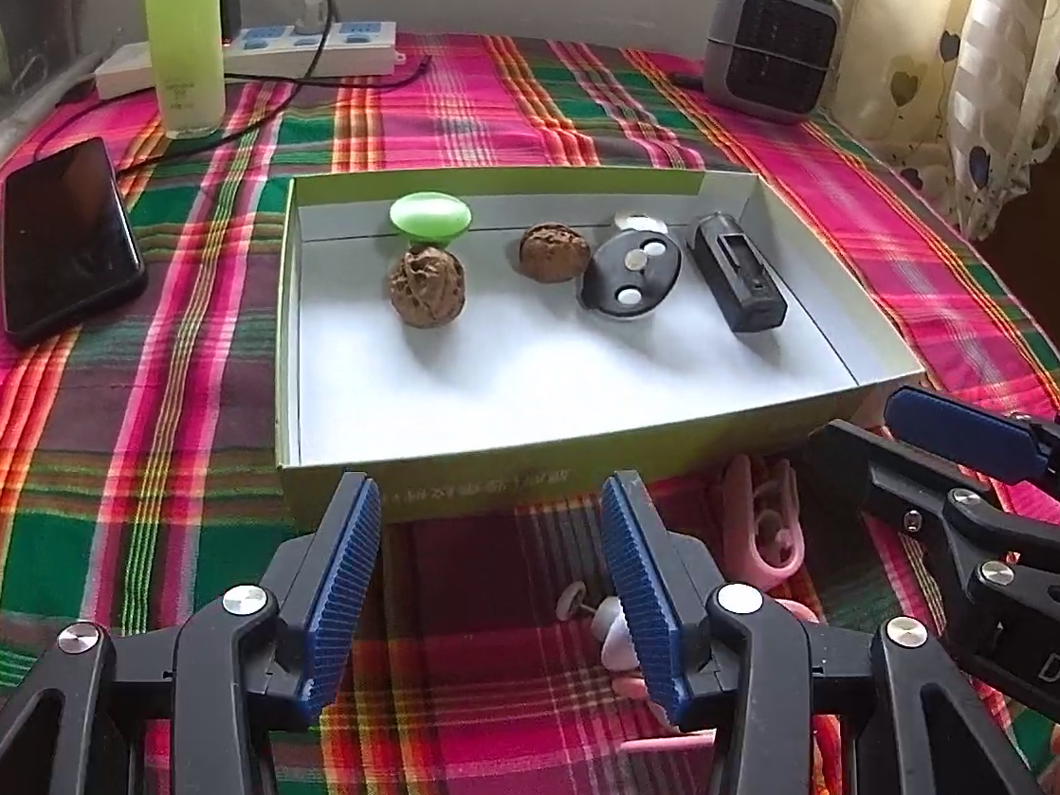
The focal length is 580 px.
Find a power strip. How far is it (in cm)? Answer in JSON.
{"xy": [301, 50], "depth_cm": 38.5}
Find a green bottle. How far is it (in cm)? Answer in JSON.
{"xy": [187, 27], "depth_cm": 27.7}
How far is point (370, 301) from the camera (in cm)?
23.1
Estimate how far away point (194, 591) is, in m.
0.144
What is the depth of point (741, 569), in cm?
15.3
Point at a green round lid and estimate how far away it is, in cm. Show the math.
Location: (430, 216)
Endpoints: (389, 211), (469, 223)
Apparent span = √((469 − 389)² + (223 − 211)²) = 81 px
Real span ≈ 3.3 cm
Depth = focal length × real span / apparent span = 580 × 3.3 / 81 = 23.6 cm
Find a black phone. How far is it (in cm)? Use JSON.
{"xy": [63, 235], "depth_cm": 23.0}
